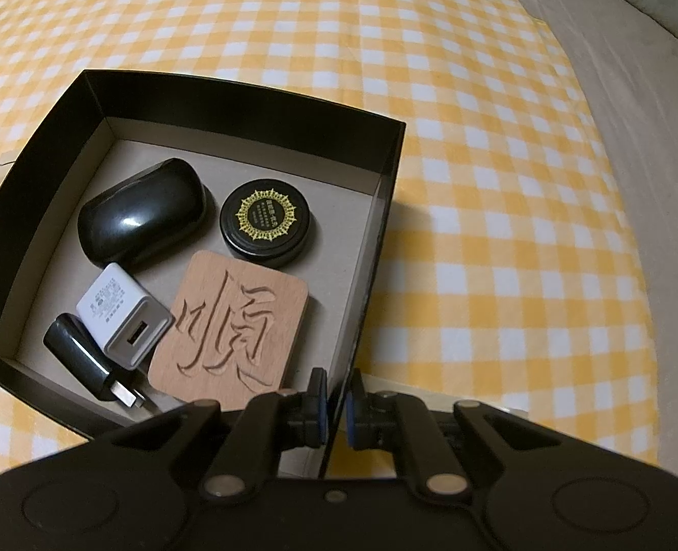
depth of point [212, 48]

Point [212, 48] sits about 0.266 m away.

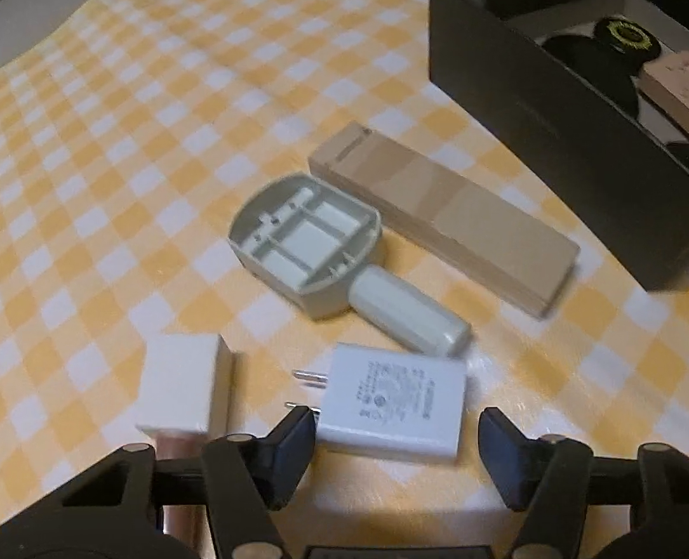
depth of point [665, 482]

Point [665, 482] sits about 0.068 m away.

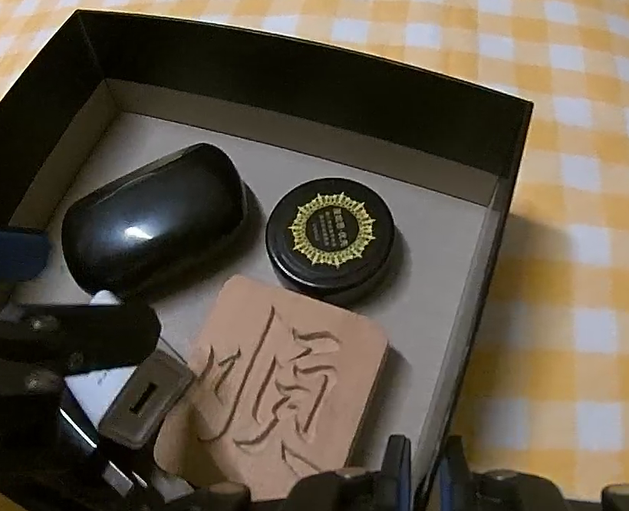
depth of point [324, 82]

Point [324, 82] sits about 0.210 m away.

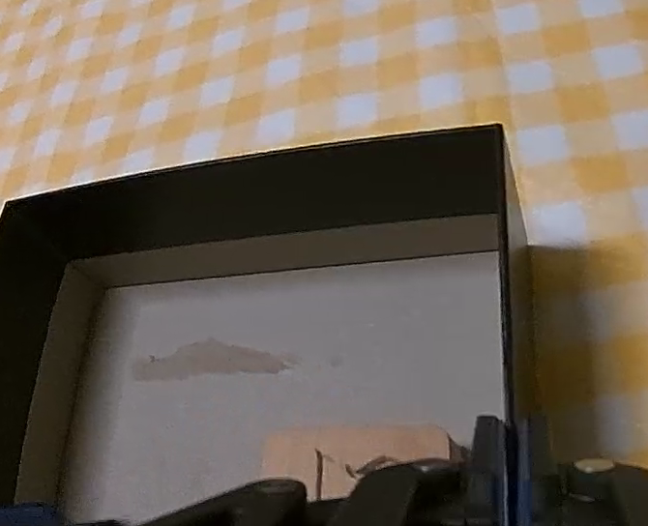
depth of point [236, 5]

Point [236, 5] sits about 0.397 m away.

